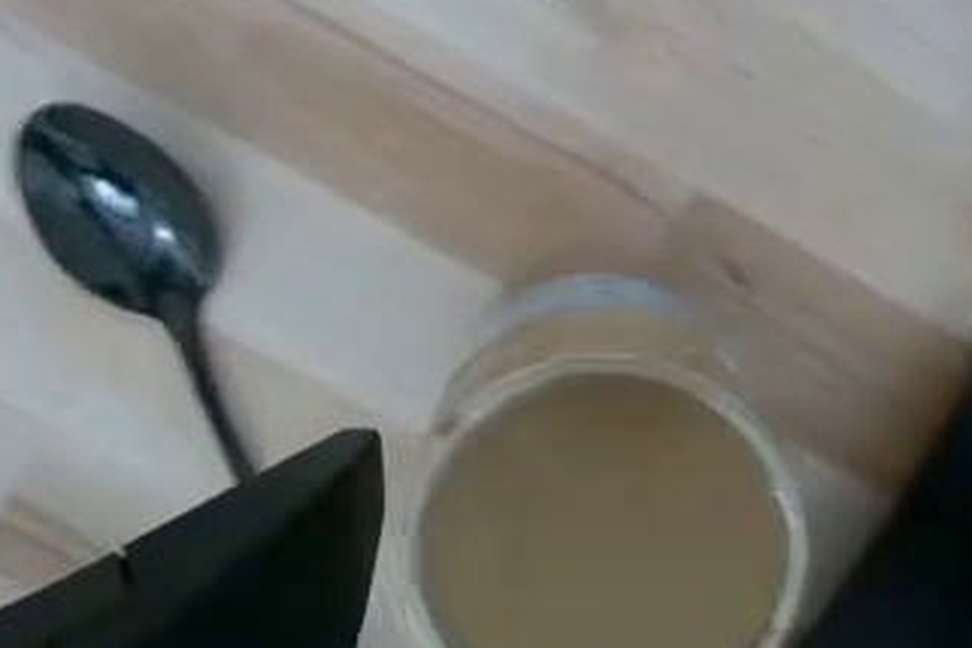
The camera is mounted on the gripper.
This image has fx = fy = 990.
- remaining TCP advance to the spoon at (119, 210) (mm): 111
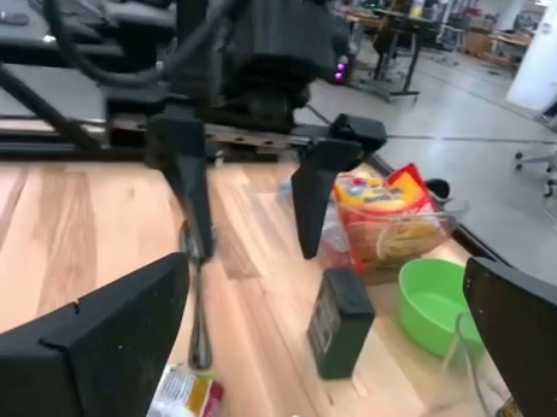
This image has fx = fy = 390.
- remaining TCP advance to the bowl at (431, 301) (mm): 288
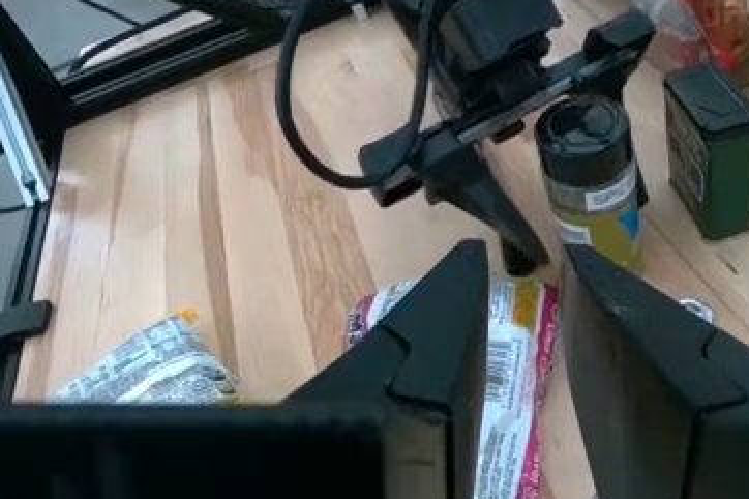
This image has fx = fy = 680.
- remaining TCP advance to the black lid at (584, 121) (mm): 202
